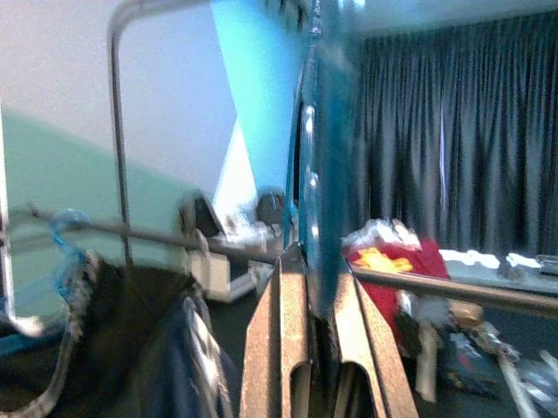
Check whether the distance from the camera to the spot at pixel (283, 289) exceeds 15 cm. No
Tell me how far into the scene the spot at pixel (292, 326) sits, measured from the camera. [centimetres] Approximately 7.5 cm
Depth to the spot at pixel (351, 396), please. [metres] Approximately 0.068 m
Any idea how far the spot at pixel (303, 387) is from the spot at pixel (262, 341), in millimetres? Approximately 12 mm
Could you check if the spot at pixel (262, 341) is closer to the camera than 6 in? Yes
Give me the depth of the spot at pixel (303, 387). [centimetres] Approximately 7.0 cm
